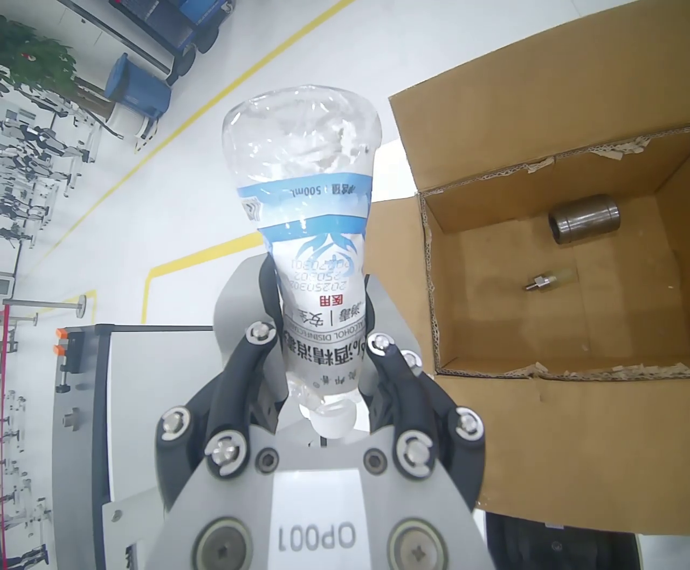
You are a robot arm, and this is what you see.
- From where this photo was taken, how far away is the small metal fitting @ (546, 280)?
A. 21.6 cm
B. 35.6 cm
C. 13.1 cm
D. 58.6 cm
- B
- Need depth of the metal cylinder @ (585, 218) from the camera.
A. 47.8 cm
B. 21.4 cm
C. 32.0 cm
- C
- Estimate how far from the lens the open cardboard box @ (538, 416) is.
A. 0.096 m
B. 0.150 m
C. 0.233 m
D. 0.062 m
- C
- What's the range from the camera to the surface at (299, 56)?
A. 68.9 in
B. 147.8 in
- A
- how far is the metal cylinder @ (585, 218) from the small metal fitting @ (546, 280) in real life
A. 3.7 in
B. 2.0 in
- A
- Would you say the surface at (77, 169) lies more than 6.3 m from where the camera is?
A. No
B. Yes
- A
